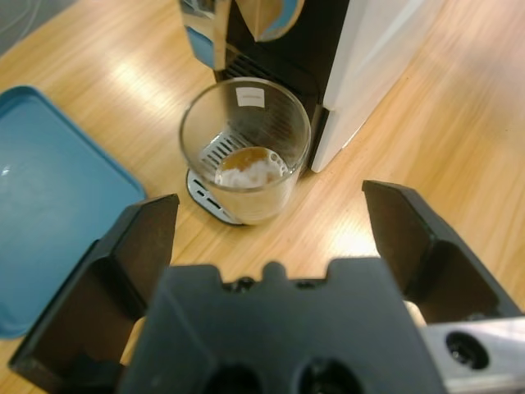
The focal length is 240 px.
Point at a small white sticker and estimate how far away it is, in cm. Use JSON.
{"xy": [250, 98], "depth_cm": 15.1}
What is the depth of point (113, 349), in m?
0.074
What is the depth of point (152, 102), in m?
0.270
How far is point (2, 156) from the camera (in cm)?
24.4
